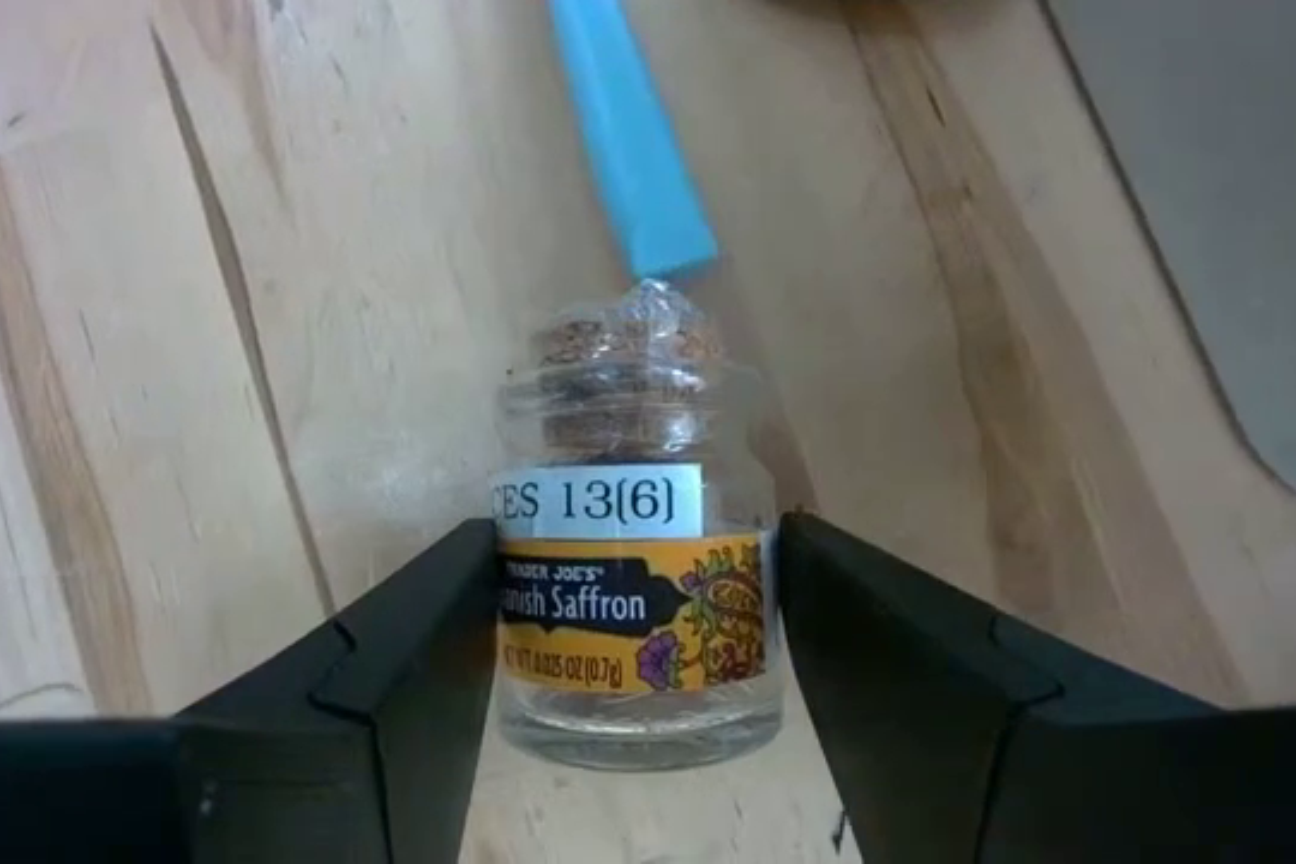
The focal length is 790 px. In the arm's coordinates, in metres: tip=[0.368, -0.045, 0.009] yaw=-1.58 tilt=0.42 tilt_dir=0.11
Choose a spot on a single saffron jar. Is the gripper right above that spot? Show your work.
Single saffron jar: at (620, 589)
Going straight down, the gripper lands at: (656, 559)
Error right in the image ≈ -0.005 m
Error up in the image ≈ -0.002 m
Image right, in the arm's axes = (cos(yaw), sin(yaw)) = (cos(-1.58), sin(-1.58)) = (-0.009, -1.000)
Image up, in the arm's axes = (-sin(yaw), cos(yaw)) = (1.000, -0.009)
Move = error right × image right + error up × image up = -0.005 × (-0.009, -1.000) + (-0.002) × (1.000, -0.009) = (-0.002, 0.005) m
Goal = tip + move = (0.368, -0.045) + (-0.002, 0.005) = (0.366, -0.040) m
Distance to move = √((-0.002)² + 0.005²) = 0.005 m
Lined up (within 0.02 m)? 0.005 < 0.02, so yes
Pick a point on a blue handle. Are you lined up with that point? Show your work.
Blue handle: at (630, 130)
Going straight down, the gripper lands at: (656, 559)
Error right in the image ≈ -0.004 m
Error up in the image ≈ 0.065 m
Image right, in the arm's axes = (cos(yaw), sin(yaw)) = (cos(-1.58), sin(-1.58)) = (-0.009, -1.000)
Image up, in the arm's axes = (-sin(yaw), cos(yaw)) = (1.000, -0.009)
Move = error right × image right + error up × image up = -0.004 × (-0.009, -1.000) + 0.065 × (1.000, -0.009) = (0.065, 0.003) m
Goal = tip + move = (0.368, -0.045) + (0.065, 0.003) = (0.433, -0.042) m
Distance to move = √(0.065² + 0.003²) = 0.065 m
Lined up (within 0.02 m)? 0.065 ≥ 0.02, so no
